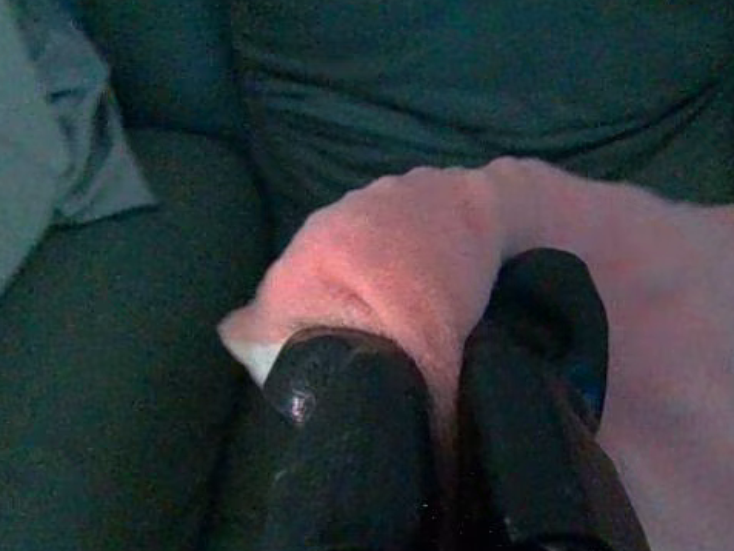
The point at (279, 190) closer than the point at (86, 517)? No
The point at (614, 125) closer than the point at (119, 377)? No
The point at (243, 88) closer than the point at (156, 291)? No
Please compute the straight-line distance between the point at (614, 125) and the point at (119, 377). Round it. My estimate is 19in.
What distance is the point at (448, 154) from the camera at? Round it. I'd estimate 23in.
